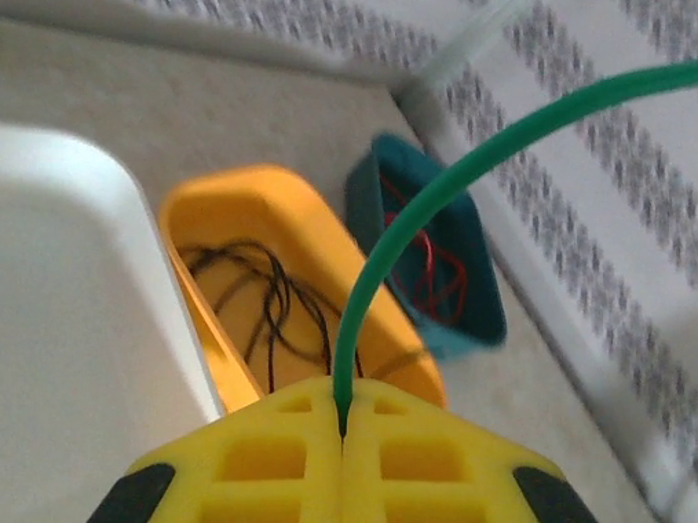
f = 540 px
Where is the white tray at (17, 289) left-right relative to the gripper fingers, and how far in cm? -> 19.1 centimetres left
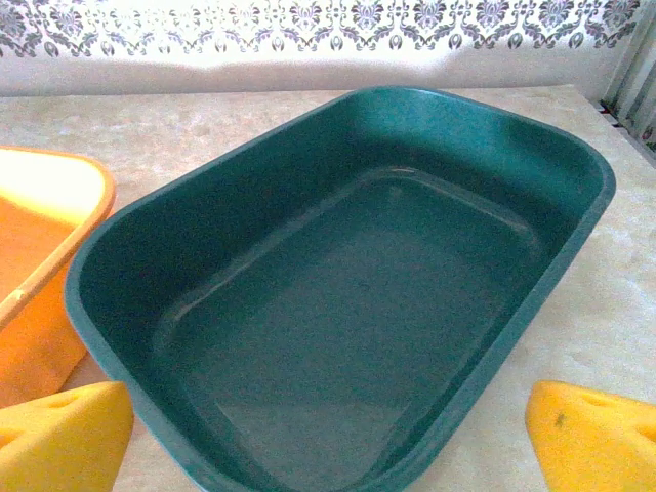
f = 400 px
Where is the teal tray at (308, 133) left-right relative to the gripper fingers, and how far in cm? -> 1.2 centimetres left
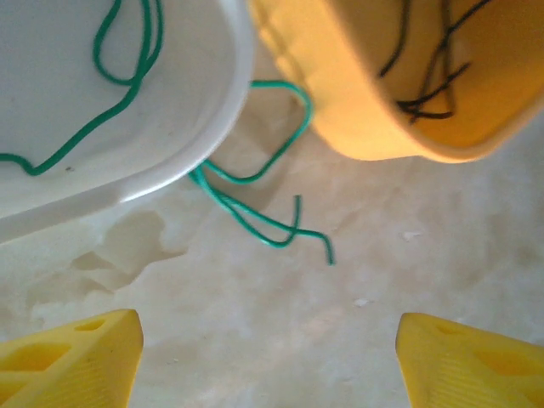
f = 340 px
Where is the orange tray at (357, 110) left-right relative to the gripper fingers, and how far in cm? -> 3.5 centimetres right
